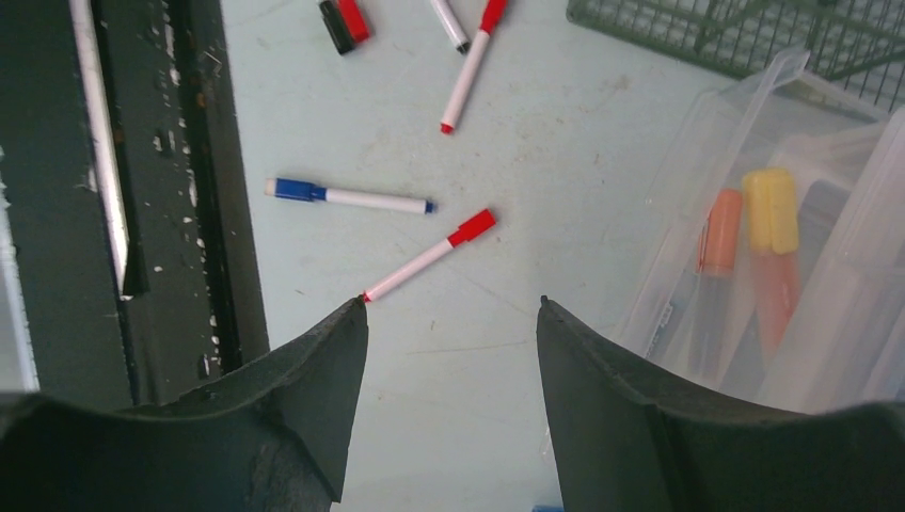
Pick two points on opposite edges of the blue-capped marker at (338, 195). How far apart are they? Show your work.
Actual span: about 11.3 cm
Endpoints: (265, 186), (434, 209)
Span in the image = sqrt((434 - 265)^2 + (209 - 186)^2) = 171 px
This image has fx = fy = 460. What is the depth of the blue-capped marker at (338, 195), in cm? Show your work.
Depth = focal length * actual span / span in the image = 460 * 11.3 / 171 = 30.4 cm
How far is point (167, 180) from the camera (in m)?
0.31
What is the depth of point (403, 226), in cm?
32.0
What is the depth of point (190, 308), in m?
0.31
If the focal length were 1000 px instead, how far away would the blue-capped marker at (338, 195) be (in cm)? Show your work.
Depth = focal length * actual span / span in the image = 1000 * 11.3 / 171 = 66.1 cm
